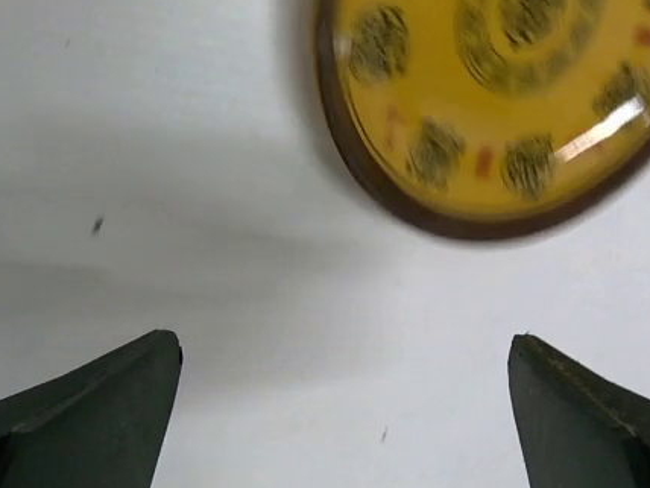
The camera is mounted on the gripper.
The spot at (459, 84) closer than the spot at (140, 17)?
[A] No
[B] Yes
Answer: A
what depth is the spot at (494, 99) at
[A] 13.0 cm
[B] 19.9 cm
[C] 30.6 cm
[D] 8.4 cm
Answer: B
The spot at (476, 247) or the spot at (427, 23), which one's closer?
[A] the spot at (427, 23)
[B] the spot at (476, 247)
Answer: A
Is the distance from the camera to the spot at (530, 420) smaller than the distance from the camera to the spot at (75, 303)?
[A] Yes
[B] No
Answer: A
